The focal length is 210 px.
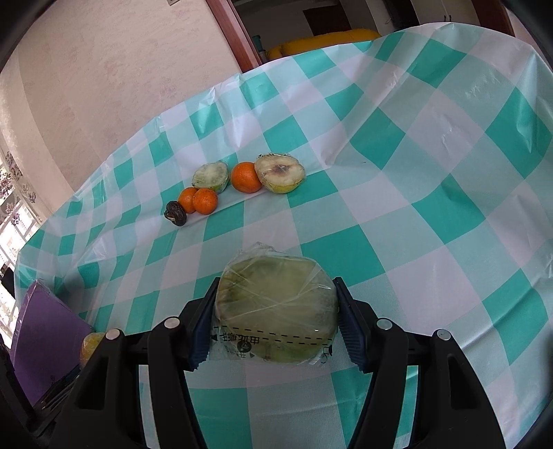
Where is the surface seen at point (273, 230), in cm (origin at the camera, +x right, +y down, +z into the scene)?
(-0.4, 0.2, 22.0)

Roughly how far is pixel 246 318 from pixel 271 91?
1.176 feet

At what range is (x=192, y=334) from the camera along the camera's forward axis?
6.9cm

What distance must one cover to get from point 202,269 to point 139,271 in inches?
5.43

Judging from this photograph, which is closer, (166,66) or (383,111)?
(383,111)

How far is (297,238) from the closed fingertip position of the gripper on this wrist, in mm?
77

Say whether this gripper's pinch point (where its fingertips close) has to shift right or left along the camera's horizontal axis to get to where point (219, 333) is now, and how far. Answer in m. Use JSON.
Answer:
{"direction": "left", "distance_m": 0.028}

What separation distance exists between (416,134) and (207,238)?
10.22 inches

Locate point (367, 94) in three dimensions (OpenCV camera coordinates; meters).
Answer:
(0.114, -0.171, 0.213)

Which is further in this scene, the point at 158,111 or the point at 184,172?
the point at 158,111

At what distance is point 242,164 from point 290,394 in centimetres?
25.9

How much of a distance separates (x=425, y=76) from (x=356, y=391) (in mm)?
262

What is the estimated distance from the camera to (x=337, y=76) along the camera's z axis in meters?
0.273

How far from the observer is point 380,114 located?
0.188 m

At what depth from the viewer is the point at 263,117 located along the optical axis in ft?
1.061

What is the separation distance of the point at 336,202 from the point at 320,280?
131 millimetres

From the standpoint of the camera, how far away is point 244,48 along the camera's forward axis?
1.629 feet

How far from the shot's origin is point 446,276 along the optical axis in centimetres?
11.5

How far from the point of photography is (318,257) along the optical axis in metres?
0.175

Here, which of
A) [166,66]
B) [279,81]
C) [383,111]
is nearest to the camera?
[383,111]

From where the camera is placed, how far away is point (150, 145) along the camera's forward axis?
35.8 cm

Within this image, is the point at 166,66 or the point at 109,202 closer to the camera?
the point at 109,202

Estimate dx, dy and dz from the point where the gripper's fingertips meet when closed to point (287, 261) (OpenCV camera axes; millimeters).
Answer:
(3, -21, -27)

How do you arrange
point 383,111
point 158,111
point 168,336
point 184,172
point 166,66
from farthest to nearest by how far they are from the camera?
point 158,111
point 166,66
point 184,172
point 383,111
point 168,336

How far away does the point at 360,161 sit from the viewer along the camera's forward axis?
0.748 ft

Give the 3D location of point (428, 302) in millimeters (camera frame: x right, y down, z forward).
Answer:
(100, 49, 110)

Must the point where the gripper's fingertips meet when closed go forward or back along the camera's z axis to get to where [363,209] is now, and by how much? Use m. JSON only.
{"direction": "forward", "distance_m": 0.064}
